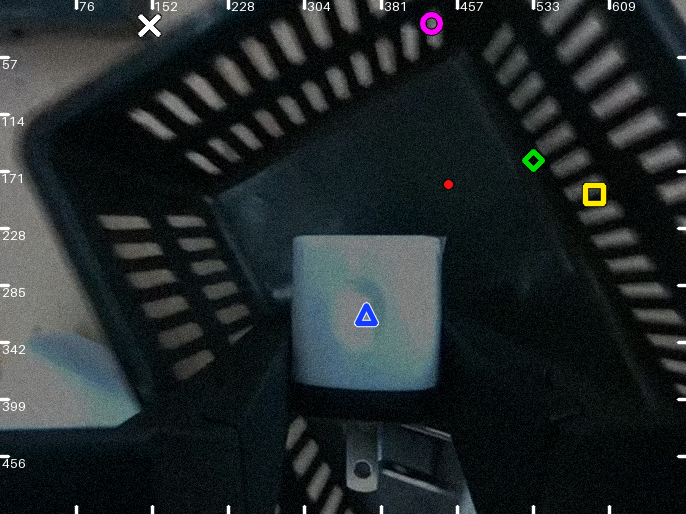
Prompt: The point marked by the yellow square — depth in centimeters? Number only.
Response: 11.5

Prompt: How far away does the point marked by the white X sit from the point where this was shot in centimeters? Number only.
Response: 14.1

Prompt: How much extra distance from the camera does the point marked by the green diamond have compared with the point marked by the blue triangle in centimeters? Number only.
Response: 4.2

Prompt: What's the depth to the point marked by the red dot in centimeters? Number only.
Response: 13.2

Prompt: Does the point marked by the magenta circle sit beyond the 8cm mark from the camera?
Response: Yep.

